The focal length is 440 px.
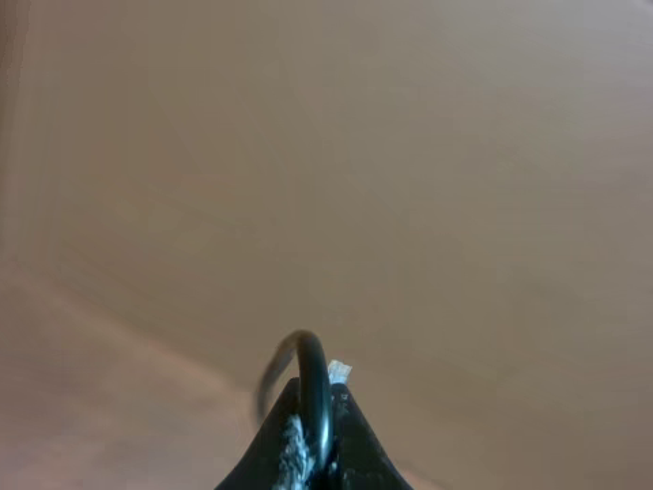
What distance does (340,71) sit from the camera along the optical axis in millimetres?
502

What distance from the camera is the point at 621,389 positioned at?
63.9 centimetres

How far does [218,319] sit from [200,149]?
0.286 meters

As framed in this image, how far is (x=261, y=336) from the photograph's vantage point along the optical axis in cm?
72.6

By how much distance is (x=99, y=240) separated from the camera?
2.272 ft

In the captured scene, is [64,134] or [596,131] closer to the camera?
[596,131]

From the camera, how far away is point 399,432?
77.3cm

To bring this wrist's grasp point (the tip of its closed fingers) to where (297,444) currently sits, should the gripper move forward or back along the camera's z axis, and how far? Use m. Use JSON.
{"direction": "back", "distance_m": 0.029}

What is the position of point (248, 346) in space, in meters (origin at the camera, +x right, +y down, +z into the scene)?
(-0.131, 0.170, 0.742)

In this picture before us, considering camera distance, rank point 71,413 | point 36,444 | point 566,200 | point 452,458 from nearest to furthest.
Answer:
point 566,200 < point 36,444 < point 71,413 < point 452,458

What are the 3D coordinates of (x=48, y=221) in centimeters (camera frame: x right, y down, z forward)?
(-44.2, -3.8, 69.4)

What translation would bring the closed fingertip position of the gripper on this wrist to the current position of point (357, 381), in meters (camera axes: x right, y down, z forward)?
(0.052, 0.193, 0.639)

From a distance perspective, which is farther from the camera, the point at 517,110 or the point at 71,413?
the point at 71,413

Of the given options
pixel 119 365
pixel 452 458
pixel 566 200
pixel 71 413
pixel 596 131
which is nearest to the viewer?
pixel 596 131

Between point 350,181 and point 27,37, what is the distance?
0.448 metres

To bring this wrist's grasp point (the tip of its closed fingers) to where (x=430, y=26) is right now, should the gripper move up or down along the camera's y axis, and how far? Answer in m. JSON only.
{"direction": "up", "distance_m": 0.263}

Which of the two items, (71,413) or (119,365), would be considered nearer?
(71,413)

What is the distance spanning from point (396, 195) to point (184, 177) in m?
0.290

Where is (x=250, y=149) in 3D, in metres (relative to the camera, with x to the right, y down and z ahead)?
(-0.097, -0.124, 0.570)

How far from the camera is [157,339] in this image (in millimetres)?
761

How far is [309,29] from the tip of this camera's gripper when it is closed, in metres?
0.477

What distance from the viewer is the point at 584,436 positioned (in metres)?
0.696

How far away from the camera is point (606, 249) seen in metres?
0.541

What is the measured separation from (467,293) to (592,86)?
0.290 m

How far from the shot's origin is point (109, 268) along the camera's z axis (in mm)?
717

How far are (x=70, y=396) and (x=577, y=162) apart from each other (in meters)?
0.730

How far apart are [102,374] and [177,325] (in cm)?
13.4
